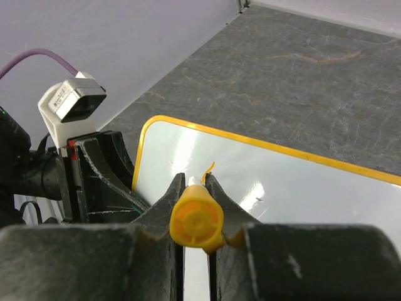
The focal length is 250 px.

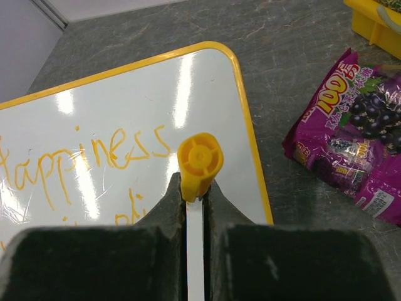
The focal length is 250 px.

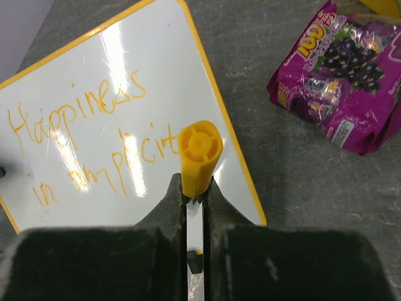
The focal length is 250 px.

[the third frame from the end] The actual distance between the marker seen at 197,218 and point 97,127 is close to 62.0 centimeters.
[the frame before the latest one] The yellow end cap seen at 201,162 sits 6.9 centimeters from the camera.
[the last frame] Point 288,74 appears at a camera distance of 28.1 centimeters.
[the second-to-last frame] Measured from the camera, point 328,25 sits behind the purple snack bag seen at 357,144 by 14.5 centimeters.
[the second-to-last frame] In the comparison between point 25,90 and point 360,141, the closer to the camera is point 360,141.
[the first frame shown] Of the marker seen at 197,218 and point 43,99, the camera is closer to the marker seen at 197,218.
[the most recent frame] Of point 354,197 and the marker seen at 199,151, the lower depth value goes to the marker seen at 199,151.
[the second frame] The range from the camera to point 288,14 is 41.2 centimeters.
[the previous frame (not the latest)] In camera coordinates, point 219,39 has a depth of 45.1 centimeters.
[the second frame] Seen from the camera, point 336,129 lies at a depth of 24.1 centimeters.
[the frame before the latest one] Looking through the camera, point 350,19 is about 36.2 centimeters away.
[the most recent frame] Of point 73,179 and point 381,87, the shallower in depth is point 381,87.
